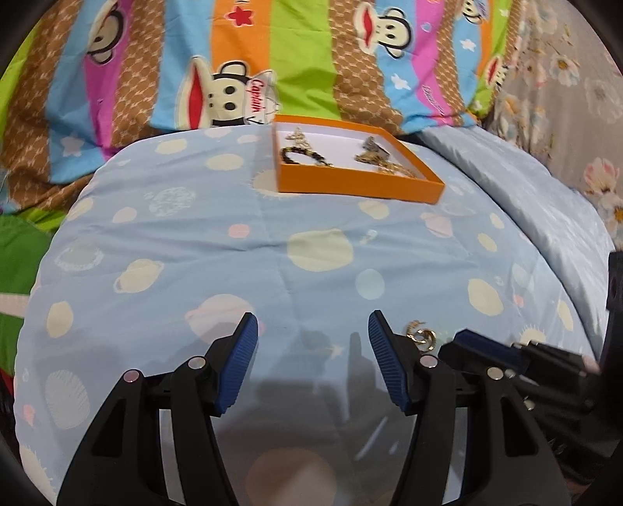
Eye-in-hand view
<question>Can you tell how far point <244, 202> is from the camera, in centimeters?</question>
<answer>Somewhere near 22.1 centimeters.</answer>
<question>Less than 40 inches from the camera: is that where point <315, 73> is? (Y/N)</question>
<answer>Y</answer>
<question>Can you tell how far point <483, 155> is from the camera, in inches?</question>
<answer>17.1 inches from the camera.</answer>
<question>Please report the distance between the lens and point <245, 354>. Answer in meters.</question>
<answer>Estimated at 0.096 meters.</answer>
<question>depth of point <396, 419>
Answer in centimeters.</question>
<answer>Somewhere near 11.0 centimeters.</answer>
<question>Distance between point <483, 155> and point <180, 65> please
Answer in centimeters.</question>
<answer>Around 70.4 centimeters, point to point.</answer>
